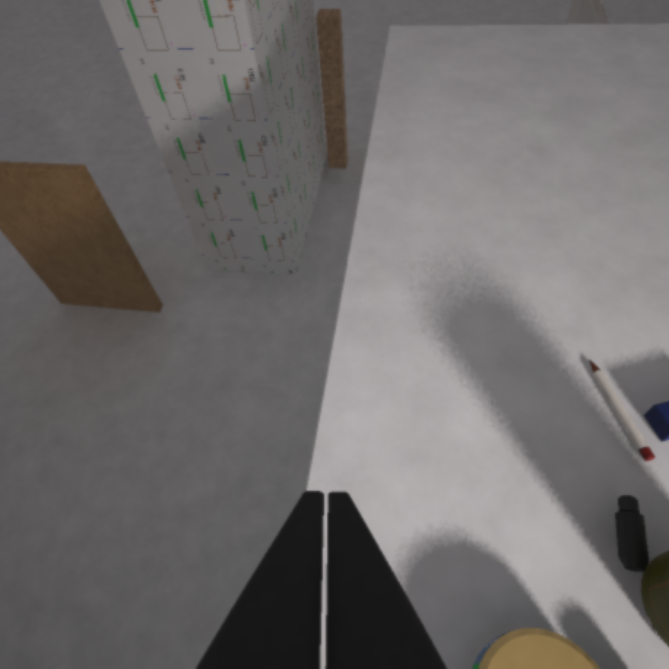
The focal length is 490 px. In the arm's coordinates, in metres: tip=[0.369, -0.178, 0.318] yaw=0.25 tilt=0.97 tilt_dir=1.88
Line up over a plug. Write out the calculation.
Plug: pixel (631, 535)
Going straight down, the gripper lands at: (357, 622)
Offset right in the picture ≈ 0.201 m
Offset up in the picture ≈ 0.055 m
Picture right, in the arm's axes = (cos(yaw), sin(yaw)) = (cos(0.25), sin(0.25)) = (0.969, 0.247)
Picture up, in the arm's axes = (-sin(yaw), cos(yaw)) = (-0.247, 0.969)
Move = offset right · picture right + offset up · picture up = 0.201 · (0.969, 0.247) + 0.055 · (-0.247, 0.969) = (0.181, 0.103) m
New position = tip + move = (0.369, -0.178) + (0.181, 0.103) = (0.550, -0.075) m
Distance to move = √(0.181² + 0.103²) = 0.208 m
Lined up already (within 0.02 m)? 0.208 ≥ 0.02, so no
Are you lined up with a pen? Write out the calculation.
Pen: pixel (622, 414)
Going straight down, the gripper lands at: (357, 622)
Offset right in the picture ≈ 0.231 m
Offset up in the picture ≈ 0.156 m
Picture right, in the arm's axes = (cos(yaw), sin(yaw)) = (cos(0.25), sin(0.25)) = (0.969, 0.247)
Picture up, in the arm's axes = (-sin(yaw), cos(yaw)) = (-0.247, 0.969)
Move = offset right · picture right + offset up · picture up = 0.231 · (0.969, 0.247) + 0.156 · (-0.247, 0.969) = (0.185, 0.208) m
New position = tip + move = (0.369, -0.178) + (0.185, 0.208) = (0.554, 0.030) m
Distance to move = √(0.185² + 0.208²) = 0.278 m
Lined up (within 0.02 m)? 0.278 ≥ 0.02, so no
